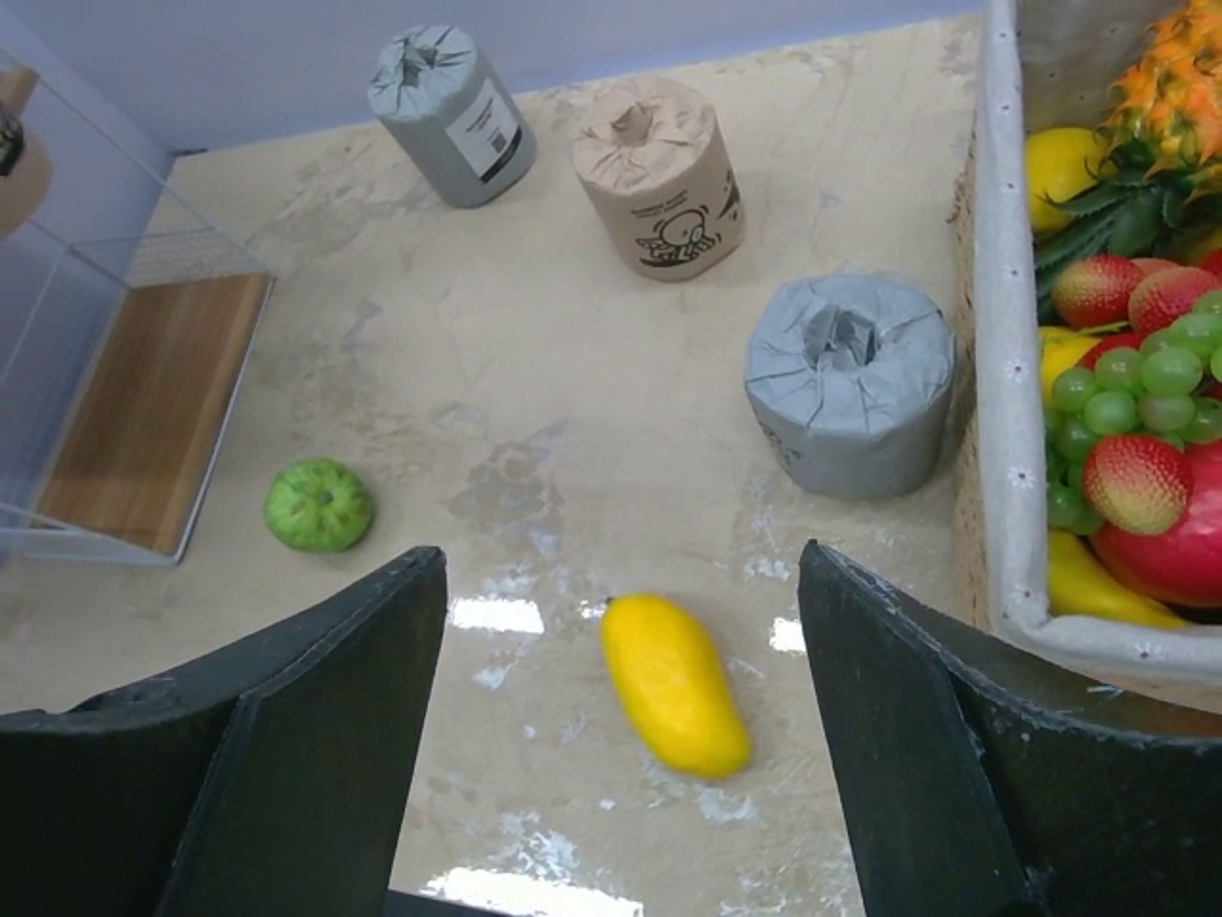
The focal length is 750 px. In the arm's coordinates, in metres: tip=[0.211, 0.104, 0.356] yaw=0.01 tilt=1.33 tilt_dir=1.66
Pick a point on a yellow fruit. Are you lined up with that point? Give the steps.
Yellow fruit: at (663, 663)
Spot straight below the gripper: (805, 737)
Offset right in the image ≈ -0.071 m
Offset up in the image ≈ 0.038 m
Image right, in the arm's axes = (cos(yaw), sin(yaw)) = (cos(0.01), sin(0.01)) = (1.000, 0.010)
Image up, in the arm's axes = (-sin(yaw), cos(yaw)) = (-0.010, 1.000)
Move = offset right × image right + offset up × image up = -0.071 × (1.000, 0.010) + 0.038 × (-0.010, 1.000) = (-0.071, 0.037) m
New position = tip + move = (0.211, 0.104) + (-0.071, 0.037) = (0.140, 0.141) m
Length of the move = √((-0.071)² + 0.037²) = 0.080 m
Lined up (within 0.02 m)? 0.080 ≥ 0.02, so no
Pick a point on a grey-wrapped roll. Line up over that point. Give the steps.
Grey-wrapped roll: at (850, 354)
Spot straight below the gripper: (805, 737)
Offset right in the image ≈ 0.055 m
Offset up in the image ≈ 0.192 m
Image right, in the arm's axes = (cos(yaw), sin(yaw)) = (cos(0.01), sin(0.01)) = (1.000, 0.010)
Image up, in the arm's axes = (-sin(yaw), cos(yaw)) = (-0.010, 1.000)
Move = offset right × image right + offset up × image up = 0.055 × (1.000, 0.010) + 0.192 × (-0.010, 1.000) = (0.053, 0.193) m
New position = tip + move = (0.211, 0.104) + (0.053, 0.193) = (0.264, 0.297) m
Length of the move = √(0.053² + 0.193²) = 0.200 m
Lined up already (within 0.02 m)? 0.200 ≥ 0.02, so no
